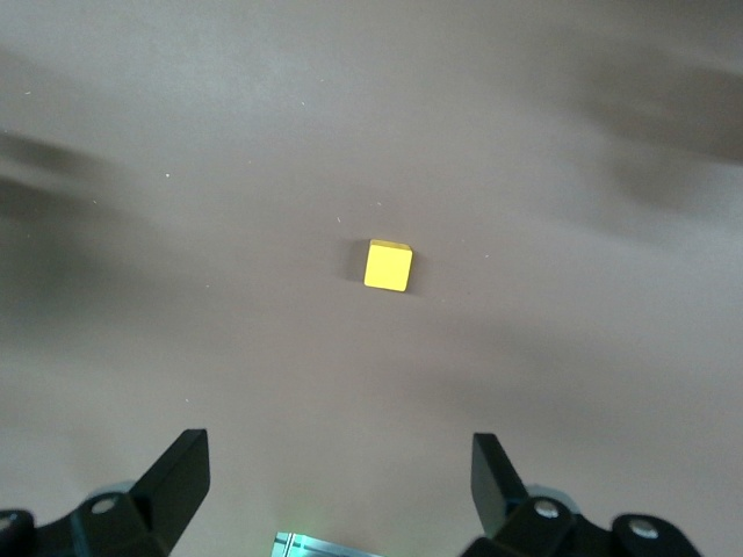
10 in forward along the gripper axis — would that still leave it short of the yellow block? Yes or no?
yes
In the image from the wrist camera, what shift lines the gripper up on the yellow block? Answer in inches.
right by 1.2 in; up by 1.4 in
